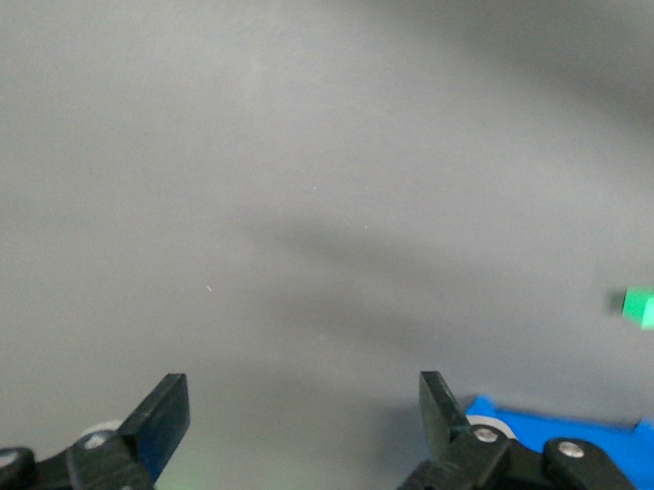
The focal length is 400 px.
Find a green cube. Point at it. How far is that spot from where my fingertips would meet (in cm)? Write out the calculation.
Where the fingertips would meet: at (305, 398), depth ~ 16.4 cm
Green cube: at (639, 300), depth ~ 53.3 cm
Ahead = object depth - fingertip depth = 53.3 - 16.4 = 36.9 cm
Right of the fingertips ~ 43.0 cm
Down from the fingertips ~ 0.7 cm
Distance = sqrt(ahead**2 + right**2 + down**2) = sqrt(36.9**2 + 43.0**2 + 0.7**2) = 56.7 cm
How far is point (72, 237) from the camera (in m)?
0.477
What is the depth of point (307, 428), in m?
0.573
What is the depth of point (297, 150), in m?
0.466
